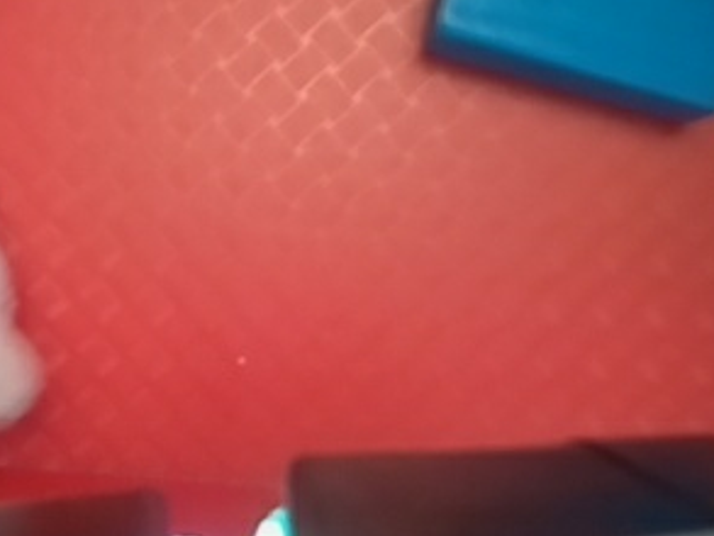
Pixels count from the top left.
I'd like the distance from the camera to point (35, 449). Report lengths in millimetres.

177

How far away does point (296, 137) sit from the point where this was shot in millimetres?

185

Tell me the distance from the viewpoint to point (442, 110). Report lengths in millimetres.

188

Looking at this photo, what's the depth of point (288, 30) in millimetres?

185

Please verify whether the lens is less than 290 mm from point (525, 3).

yes

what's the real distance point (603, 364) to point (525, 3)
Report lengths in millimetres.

82

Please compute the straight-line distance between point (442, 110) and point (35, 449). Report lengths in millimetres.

122

